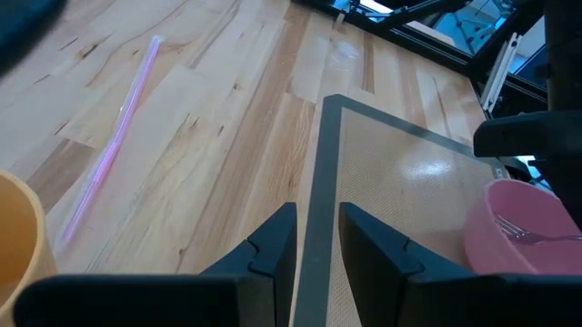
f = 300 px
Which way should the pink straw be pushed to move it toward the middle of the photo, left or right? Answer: Right.
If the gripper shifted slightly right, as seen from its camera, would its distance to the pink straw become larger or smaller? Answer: Larger.
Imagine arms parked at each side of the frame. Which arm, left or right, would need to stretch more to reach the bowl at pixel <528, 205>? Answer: Left.
